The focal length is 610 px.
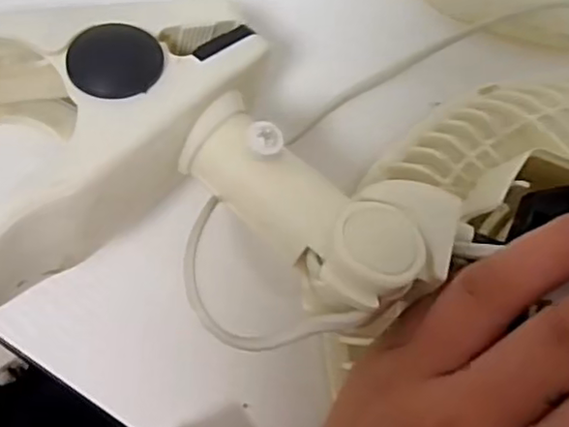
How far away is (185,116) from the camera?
200 millimetres

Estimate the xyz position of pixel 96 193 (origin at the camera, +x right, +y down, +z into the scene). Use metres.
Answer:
(-0.056, -0.006, 0.176)

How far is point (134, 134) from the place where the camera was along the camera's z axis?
18.4 centimetres

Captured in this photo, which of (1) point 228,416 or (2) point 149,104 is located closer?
(2) point 149,104

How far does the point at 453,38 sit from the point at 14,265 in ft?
0.706

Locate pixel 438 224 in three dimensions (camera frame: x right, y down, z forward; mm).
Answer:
(47, 2, 214)

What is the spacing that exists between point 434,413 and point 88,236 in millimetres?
109

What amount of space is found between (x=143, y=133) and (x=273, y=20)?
0.403 feet

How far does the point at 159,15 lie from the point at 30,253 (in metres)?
0.096

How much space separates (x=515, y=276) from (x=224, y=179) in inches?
3.44

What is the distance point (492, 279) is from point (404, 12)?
6.05 inches

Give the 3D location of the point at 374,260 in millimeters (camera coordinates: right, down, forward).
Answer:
(24, 12, 194)

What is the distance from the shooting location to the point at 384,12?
29.1 cm

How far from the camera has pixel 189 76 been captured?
20.1cm

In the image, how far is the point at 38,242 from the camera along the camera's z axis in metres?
0.174

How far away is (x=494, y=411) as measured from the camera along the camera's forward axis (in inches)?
6.98

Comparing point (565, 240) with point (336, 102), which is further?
point (336, 102)

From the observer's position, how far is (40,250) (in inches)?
7.01

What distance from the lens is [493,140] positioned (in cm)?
25.8

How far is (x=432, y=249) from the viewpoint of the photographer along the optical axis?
0.684ft
